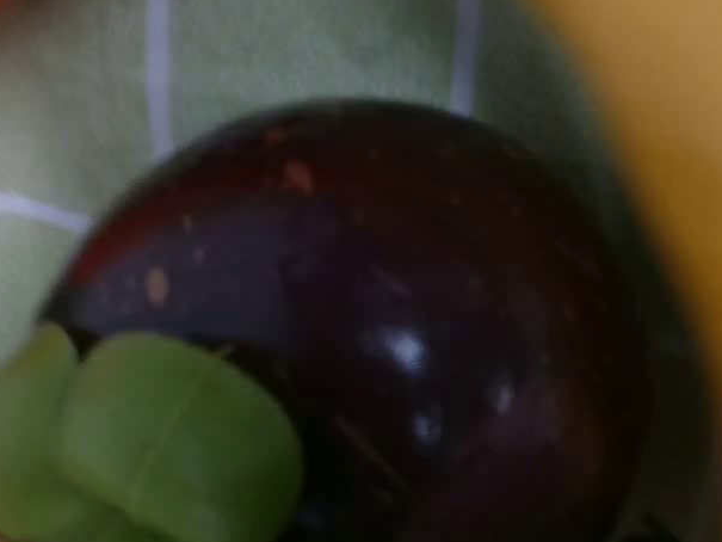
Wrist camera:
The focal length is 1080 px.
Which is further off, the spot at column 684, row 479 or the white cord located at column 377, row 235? I don't see the white cord anywhere in the frame.
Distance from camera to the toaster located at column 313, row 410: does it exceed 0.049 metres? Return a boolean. I don't see the toaster anywhere in the frame.
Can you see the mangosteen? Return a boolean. True
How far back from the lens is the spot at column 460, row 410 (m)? Relative to the camera, the spot at column 460, row 410 sits at a depth of 0.090 metres.
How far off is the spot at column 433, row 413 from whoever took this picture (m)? The camera is separated from the spot at column 433, row 413 by 0.090 metres.
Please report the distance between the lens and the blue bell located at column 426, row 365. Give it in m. I can't answer that: there isn't a blue bell in the photo.
